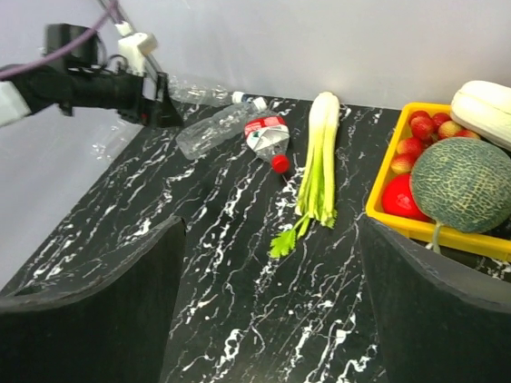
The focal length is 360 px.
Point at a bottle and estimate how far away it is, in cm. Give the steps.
Position in the image: (198, 138)
Edge pixels: (181, 149), (265, 101)
Size in pixels = √((265 − 181)² + (149 − 101)²) = 97 px
Physical size ≈ 21.4 cm
Depth = focal length × physical size / size in pixels = 360 × 21.4 / 97 = 79.4 cm
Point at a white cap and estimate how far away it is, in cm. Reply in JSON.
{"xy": [259, 102], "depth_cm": 78.9}
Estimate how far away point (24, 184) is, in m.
0.77
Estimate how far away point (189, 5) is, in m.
0.74
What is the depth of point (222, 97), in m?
0.88
